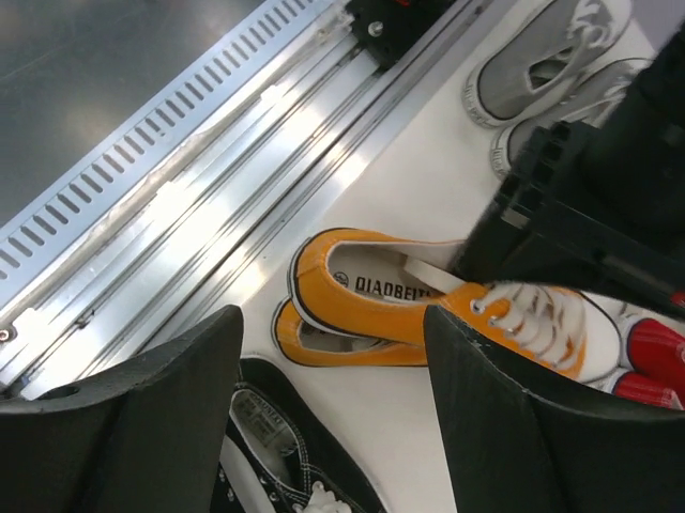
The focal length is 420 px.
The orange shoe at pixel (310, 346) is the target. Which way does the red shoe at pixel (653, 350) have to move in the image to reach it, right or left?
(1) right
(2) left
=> (2) left
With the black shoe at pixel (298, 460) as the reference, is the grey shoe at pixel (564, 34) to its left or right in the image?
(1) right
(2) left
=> (1) right
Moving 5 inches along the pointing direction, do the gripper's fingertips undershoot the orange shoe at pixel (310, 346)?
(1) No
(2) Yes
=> (1) No
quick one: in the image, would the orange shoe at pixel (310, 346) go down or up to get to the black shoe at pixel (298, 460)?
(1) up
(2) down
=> (2) down
